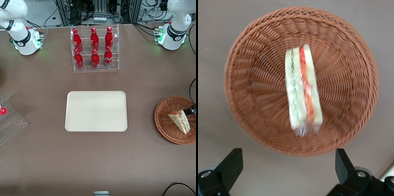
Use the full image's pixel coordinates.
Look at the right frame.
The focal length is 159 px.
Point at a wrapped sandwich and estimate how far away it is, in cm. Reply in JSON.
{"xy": [303, 91], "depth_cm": 25.1}
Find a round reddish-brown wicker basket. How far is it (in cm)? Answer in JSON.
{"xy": [252, 61], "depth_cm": 32.6}
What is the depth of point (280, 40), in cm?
31.3
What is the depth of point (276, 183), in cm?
45.6
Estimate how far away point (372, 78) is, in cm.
28.4
